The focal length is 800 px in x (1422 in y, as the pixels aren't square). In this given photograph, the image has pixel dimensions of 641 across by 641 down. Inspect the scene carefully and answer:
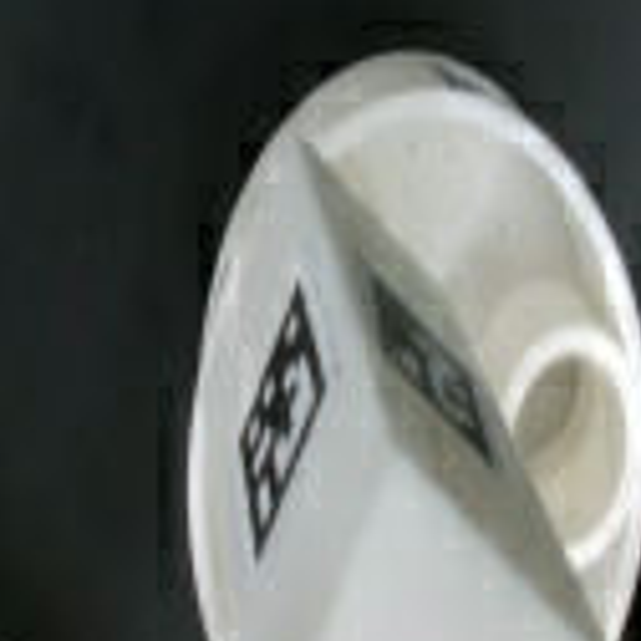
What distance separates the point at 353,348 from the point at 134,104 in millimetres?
100

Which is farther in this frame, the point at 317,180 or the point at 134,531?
the point at 134,531

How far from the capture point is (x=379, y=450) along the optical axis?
0.10m

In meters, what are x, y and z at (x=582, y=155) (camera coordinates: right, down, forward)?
(0.063, -0.022, 0.198)

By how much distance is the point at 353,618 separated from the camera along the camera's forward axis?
98 millimetres

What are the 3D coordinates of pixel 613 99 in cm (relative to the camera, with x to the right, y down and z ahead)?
(7.0, -3.0, 19.6)

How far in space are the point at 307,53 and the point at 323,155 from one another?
0.104 feet

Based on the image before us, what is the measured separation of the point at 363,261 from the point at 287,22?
69 millimetres

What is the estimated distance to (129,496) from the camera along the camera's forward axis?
8.21 inches

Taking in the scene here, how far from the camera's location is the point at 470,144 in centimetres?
18.3

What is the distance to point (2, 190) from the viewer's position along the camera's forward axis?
19.3 cm

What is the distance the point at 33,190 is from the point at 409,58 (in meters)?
0.09

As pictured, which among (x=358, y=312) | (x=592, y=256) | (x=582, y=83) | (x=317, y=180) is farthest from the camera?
(x=582, y=83)

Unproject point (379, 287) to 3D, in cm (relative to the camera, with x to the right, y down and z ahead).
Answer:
(0.9, -0.3, 12.9)

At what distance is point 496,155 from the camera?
0.18m

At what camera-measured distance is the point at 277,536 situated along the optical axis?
0.12 metres

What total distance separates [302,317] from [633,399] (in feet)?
0.28

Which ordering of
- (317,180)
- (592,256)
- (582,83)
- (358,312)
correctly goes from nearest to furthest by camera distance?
(358,312) → (317,180) → (592,256) → (582,83)

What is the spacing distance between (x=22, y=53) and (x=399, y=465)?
0.13 meters

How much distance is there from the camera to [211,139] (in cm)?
19.3

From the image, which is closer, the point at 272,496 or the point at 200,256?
the point at 272,496

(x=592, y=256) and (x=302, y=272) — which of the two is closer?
(x=302, y=272)

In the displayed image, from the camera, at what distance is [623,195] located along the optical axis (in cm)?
20.0
